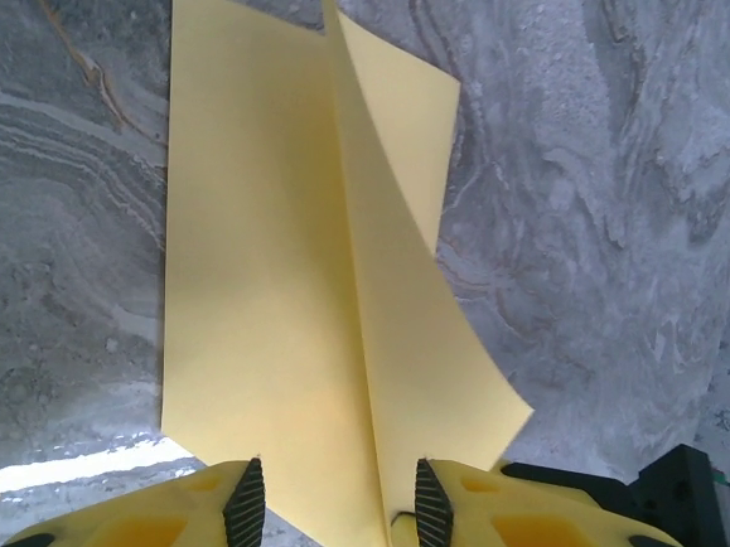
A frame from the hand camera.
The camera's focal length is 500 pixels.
Question: How far must I push the gripper forward so the fingertips line up with the paper near (324,356)? Roughly is fine.
Answer: 0.06 metres.

